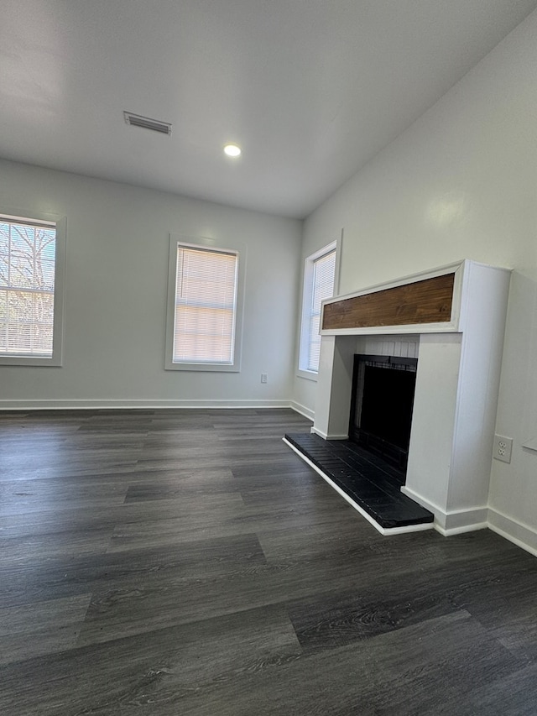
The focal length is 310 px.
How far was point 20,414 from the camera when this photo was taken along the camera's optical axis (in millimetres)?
3492

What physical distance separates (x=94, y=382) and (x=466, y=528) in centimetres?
401

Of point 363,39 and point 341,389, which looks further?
point 341,389

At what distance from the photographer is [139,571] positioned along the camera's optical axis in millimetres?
1280

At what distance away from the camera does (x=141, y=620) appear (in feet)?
3.45

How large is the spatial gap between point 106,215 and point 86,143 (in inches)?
34.6

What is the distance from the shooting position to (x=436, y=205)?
2.24 metres

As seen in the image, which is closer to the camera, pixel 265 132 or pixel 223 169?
pixel 265 132

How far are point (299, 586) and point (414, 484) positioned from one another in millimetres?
1022

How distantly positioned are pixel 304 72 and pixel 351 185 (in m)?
1.38

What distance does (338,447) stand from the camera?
2754mm

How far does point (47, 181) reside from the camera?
11.7ft

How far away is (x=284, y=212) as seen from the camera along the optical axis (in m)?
4.34

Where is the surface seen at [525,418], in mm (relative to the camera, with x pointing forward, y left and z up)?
(1619, -1350, -317)

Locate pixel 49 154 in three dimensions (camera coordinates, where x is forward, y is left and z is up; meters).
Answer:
(3.26, 2.32, 2.14)

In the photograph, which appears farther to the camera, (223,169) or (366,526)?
(223,169)

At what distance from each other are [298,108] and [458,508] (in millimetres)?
2982

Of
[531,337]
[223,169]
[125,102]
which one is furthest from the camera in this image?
[223,169]

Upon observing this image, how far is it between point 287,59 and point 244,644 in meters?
3.04

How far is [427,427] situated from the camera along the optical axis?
183 centimetres

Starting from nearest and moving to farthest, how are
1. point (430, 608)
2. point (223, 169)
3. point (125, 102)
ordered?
point (430, 608) → point (125, 102) → point (223, 169)

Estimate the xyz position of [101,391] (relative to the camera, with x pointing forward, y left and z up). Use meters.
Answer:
(3.93, 2.12, -0.43)

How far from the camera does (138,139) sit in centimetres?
290
